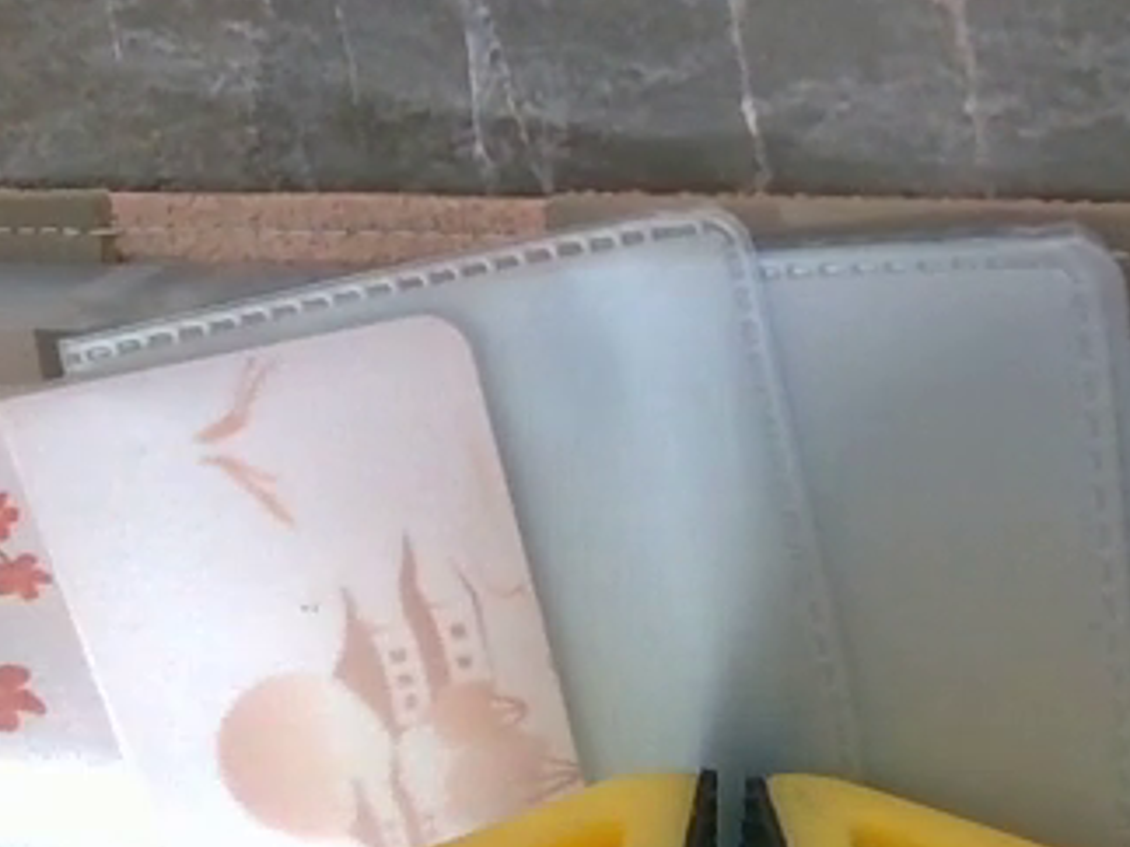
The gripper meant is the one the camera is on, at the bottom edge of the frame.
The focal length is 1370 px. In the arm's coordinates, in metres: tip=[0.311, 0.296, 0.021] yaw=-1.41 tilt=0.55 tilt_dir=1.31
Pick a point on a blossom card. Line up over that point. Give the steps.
Blossom card: pixel (176, 638)
Going straight down, the gripper lands at: (743, 828)
Offset right in the image ≈ -0.034 m
Offset up in the image ≈ 0.013 m
Image right, in the arm's axes = (cos(yaw), sin(yaw)) = (cos(-1.41), sin(-1.41)) = (0.160, -0.987)
Image up, in the arm's axes = (-sin(yaw), cos(yaw)) = (0.987, 0.160)
Move = offset right * image right + offset up * image up = -0.034 * (0.160, -0.987) + 0.013 * (0.987, 0.160) = (0.007, 0.036) m
Target = tip + move = (0.311, 0.296) + (0.007, 0.036) = (0.318, 0.332) m
Distance to move = sqrt(0.007^2 + 0.036^2) = 0.037 m
Lined up before the move (within 0.02 m)? 0.037 >= 0.02, so no
